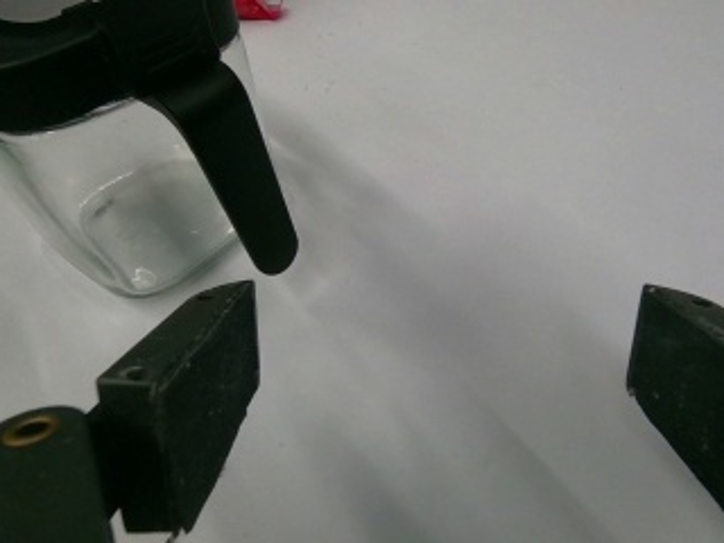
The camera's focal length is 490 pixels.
Determine whether pixel (569, 100) is located at a distance greater than 0.3 m from the camera.
=> No.
Need the camera-distance difference: pixel (369, 342) minus pixel (263, 485). In metres, please.
=> Pixel (369, 342) is more remote from the camera than pixel (263, 485) by 0.024 m.
Pixel (686, 26) is how far from the camera, in metres?
=> The range from the camera to pixel (686, 26) is 0.263 m.
